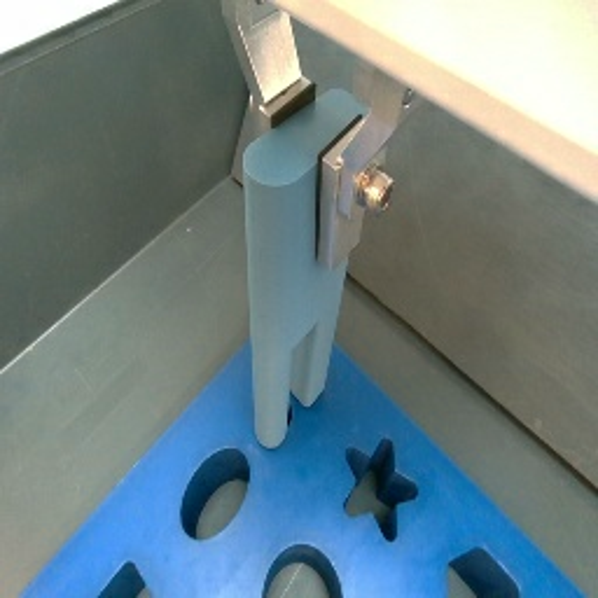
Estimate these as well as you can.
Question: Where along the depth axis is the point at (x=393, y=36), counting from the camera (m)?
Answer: about 0.072 metres

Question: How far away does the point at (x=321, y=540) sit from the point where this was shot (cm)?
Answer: about 20.5 centimetres

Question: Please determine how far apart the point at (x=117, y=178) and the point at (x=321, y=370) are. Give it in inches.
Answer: about 9.3 inches

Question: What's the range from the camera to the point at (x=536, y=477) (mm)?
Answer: about 274 millimetres

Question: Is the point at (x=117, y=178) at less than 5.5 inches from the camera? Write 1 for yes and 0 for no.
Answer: 0

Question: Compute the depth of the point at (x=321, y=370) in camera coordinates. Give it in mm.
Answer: about 219 millimetres

